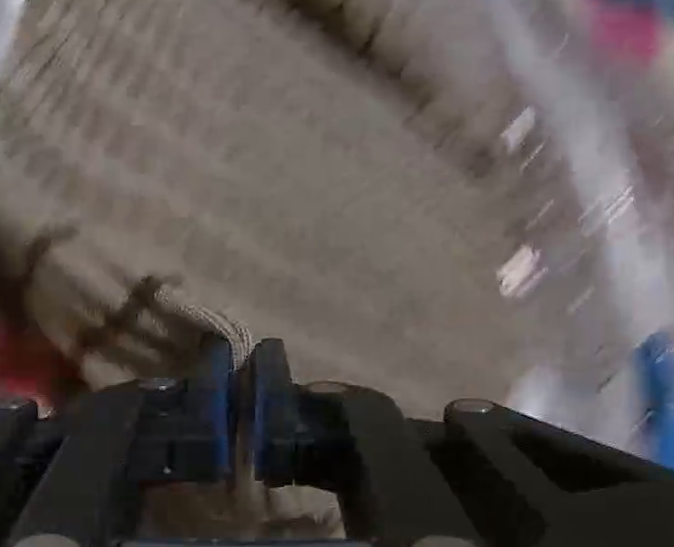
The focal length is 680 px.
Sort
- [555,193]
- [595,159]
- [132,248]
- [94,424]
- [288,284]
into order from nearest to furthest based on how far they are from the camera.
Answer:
[94,424], [132,248], [288,284], [555,193], [595,159]

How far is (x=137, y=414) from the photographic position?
0.307ft

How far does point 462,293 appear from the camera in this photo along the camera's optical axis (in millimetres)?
391

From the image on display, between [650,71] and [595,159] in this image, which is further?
[650,71]

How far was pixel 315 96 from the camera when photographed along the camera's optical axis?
0.329 metres

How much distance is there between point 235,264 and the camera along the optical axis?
0.258 m

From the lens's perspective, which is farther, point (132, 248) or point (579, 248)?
point (579, 248)

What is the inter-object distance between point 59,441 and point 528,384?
40.5 cm

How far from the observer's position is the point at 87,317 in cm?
18.7

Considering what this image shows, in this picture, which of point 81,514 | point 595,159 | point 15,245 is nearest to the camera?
point 81,514

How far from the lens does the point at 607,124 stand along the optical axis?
34.27 inches

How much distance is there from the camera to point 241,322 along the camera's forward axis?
0.253 m

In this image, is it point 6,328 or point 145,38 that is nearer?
point 6,328

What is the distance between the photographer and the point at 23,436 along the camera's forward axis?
0.272 feet

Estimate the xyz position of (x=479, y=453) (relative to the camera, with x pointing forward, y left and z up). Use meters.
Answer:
(0.084, -0.019, -0.023)

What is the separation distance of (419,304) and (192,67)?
0.168 metres

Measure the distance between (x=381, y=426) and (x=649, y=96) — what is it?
45.91 inches

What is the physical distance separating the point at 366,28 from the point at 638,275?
1.832ft

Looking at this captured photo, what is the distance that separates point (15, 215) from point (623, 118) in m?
0.990

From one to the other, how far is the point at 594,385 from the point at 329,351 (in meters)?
0.366

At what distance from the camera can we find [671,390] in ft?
2.180

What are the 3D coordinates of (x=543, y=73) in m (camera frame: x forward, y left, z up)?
(0.737, -0.244, 0.224)

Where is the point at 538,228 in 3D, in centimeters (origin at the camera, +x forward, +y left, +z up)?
(56.1, -17.3, 3.5)
